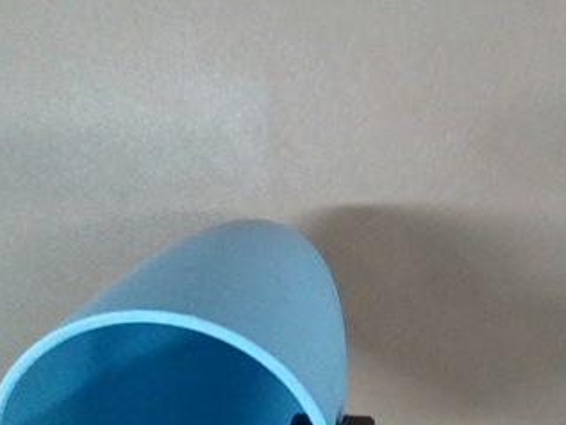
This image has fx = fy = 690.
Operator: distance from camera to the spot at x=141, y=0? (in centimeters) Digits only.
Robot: 29.4
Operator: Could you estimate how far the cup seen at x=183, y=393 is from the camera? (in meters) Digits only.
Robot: 0.211
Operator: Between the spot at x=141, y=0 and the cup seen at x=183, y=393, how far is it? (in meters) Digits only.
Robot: 0.166
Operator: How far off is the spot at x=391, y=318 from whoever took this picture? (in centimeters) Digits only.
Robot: 28.2
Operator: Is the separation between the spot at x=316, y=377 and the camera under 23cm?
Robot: yes
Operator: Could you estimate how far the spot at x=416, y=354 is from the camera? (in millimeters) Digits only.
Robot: 281
